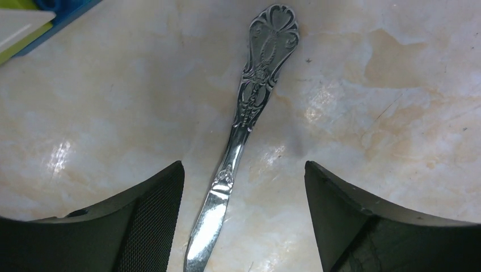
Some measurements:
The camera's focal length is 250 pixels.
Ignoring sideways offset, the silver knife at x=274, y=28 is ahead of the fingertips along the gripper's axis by 40 millimeters.
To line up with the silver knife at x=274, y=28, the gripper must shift right.
